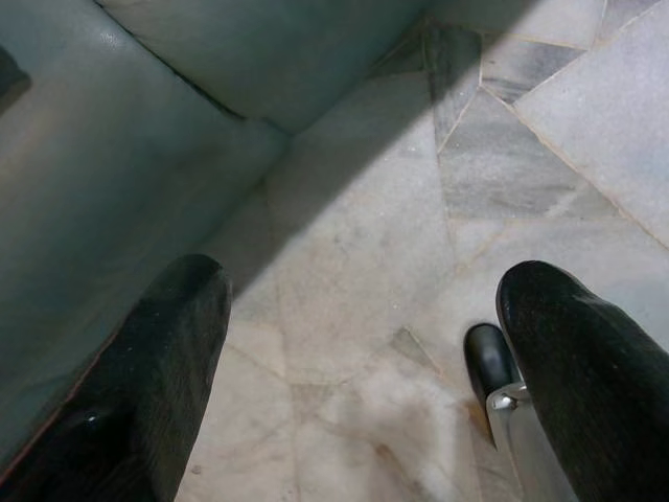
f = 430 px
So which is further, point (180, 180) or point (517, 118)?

point (517, 118)

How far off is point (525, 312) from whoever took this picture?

roughly 3.5 inches

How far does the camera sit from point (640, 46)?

roughly 23.4 inches

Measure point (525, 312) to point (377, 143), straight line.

roughly 24.5 inches

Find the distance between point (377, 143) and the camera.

roughly 27.0 inches

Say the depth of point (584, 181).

roughly 24.0 inches

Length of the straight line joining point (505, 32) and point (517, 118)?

roughly 5.2 inches

